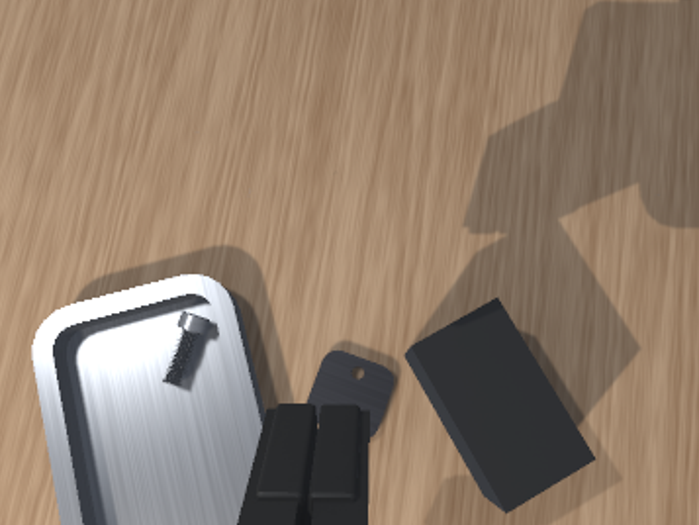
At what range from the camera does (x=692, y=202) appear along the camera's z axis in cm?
21.3

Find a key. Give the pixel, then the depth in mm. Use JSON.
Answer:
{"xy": [351, 388], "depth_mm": 199}

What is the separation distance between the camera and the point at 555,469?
164 mm

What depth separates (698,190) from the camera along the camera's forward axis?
21.4 centimetres

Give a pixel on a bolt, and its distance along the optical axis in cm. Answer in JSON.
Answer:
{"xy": [185, 345], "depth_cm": 19.8}

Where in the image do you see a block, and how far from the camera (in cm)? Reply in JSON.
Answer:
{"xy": [498, 406], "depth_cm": 16.8}

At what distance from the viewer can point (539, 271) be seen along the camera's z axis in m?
0.210

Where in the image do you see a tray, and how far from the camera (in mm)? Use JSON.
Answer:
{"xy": [147, 447], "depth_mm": 198}

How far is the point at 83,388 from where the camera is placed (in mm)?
202

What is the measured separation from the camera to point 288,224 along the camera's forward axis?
0.216 meters

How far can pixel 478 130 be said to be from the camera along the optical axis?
0.221m

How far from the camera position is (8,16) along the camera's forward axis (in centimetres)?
23.6
